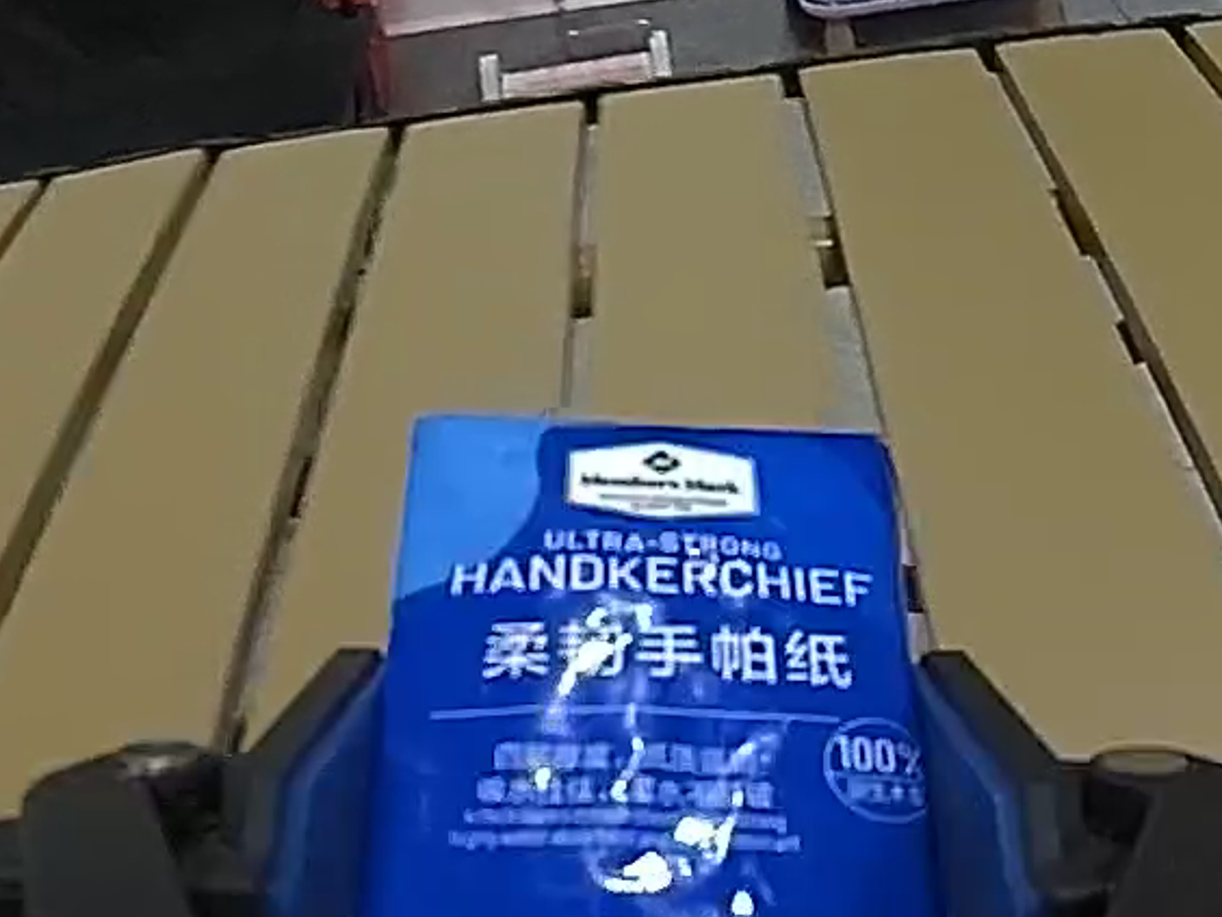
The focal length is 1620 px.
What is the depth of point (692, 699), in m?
0.132
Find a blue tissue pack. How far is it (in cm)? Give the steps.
Position in the image: (653, 764)
Opposite edges: (379, 739), (914, 726)
Span in pixels = √((914 − 379)² + (739 − 726)²) = 535 px
Physical span ≈ 4.5 cm
Distance from the camera = focal length × physical span ÷ span in pixels = 1620 × 4.5 ÷ 535 = 13.6 cm
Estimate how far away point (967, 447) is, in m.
0.312
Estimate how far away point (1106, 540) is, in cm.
28.2
